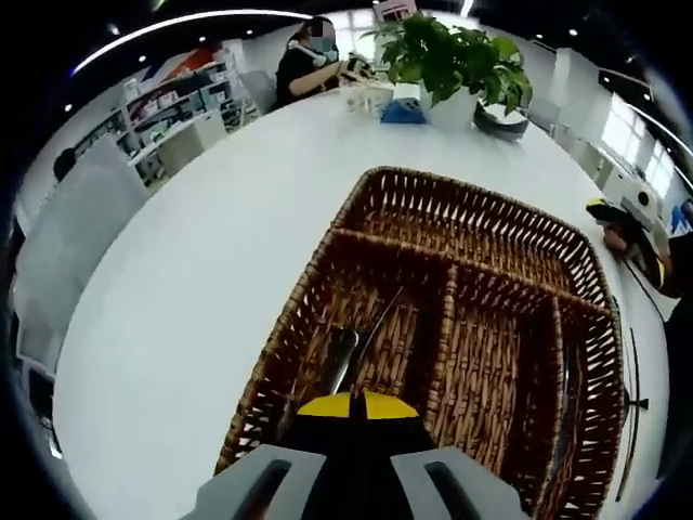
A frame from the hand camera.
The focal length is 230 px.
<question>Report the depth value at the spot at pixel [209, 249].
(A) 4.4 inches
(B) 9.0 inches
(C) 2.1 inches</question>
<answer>(B)</answer>
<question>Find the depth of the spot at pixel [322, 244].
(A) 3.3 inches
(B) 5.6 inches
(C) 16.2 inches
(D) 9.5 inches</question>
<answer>(B)</answer>
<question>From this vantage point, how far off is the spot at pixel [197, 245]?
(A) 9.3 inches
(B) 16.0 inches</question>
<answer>(A)</answer>
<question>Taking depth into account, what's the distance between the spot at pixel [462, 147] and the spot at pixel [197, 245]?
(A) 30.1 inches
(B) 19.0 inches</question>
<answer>(B)</answer>
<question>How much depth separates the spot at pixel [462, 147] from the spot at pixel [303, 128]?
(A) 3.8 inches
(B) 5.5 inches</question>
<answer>(A)</answer>
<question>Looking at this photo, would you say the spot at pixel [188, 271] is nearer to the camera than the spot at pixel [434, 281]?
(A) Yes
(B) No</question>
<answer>(B)</answer>
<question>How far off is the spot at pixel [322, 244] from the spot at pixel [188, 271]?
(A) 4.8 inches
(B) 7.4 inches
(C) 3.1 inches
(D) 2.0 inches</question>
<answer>(B)</answer>
